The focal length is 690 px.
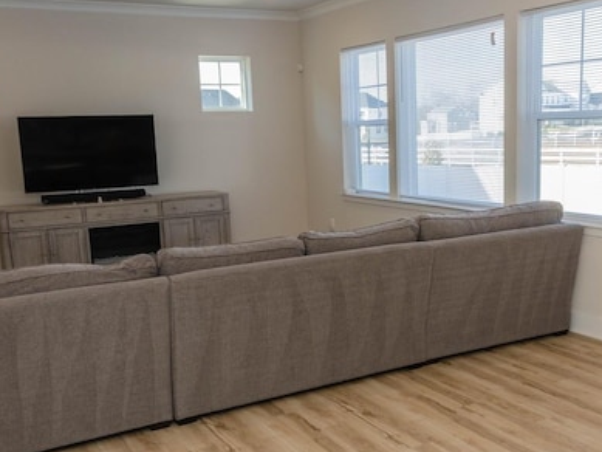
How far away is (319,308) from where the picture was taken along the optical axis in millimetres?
3486

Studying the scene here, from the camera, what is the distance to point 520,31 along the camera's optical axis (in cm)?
466

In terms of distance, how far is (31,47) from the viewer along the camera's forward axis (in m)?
6.39

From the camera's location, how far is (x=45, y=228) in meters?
6.03

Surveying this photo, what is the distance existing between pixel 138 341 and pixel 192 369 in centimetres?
30

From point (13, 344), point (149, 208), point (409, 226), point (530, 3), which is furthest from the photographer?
point (149, 208)

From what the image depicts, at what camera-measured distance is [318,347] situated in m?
3.55

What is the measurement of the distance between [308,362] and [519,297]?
56.4 inches

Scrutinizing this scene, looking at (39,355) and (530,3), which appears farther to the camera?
(530,3)

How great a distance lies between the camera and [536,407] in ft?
10.8

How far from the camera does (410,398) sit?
3.50 metres

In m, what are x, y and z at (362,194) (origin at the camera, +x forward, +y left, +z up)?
(6.81, -0.62, 0.31)

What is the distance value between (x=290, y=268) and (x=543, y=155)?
2.29 meters

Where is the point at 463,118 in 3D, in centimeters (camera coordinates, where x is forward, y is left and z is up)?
(543, -130, 86)

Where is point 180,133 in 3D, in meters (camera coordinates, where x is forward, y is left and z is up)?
(7.06, 1.20, 0.92)

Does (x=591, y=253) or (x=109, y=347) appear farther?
(x=591, y=253)

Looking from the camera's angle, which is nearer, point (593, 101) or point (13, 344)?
point (13, 344)

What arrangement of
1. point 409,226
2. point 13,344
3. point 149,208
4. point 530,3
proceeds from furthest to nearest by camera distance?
point 149,208 → point 530,3 → point 409,226 → point 13,344

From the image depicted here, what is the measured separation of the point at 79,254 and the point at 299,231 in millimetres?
2435

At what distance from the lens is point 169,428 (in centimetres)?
332

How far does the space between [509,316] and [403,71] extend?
2726 millimetres

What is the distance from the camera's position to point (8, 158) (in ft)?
20.9

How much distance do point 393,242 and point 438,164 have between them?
2.25 meters
